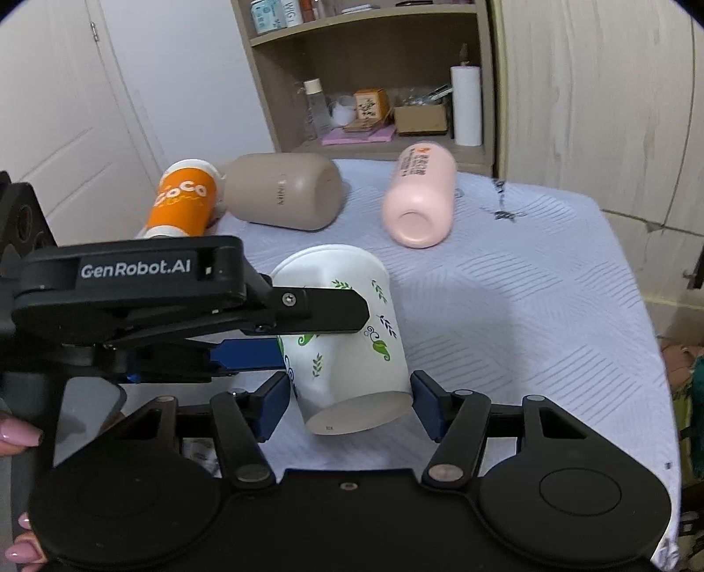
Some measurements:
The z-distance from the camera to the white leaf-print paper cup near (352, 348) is 0.128 metres.
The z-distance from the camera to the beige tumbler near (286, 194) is 0.274 metres.
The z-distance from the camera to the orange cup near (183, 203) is 0.304 metres.
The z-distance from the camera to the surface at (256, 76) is 0.574 metres.
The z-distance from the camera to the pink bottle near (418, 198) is 0.237 metres.
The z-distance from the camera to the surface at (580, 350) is 0.175 metres.
